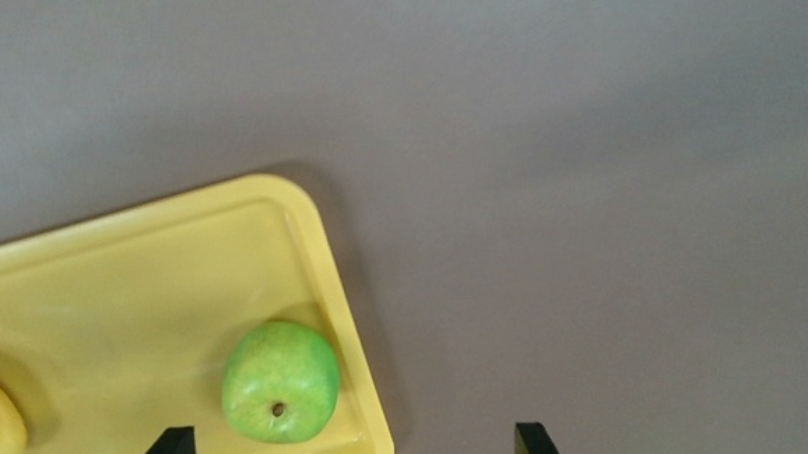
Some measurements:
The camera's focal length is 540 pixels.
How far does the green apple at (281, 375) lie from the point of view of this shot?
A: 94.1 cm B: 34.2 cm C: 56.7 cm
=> B: 34.2 cm
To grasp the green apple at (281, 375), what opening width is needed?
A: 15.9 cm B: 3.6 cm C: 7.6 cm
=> C: 7.6 cm
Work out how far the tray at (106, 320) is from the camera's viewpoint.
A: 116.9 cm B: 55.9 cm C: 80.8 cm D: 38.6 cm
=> D: 38.6 cm
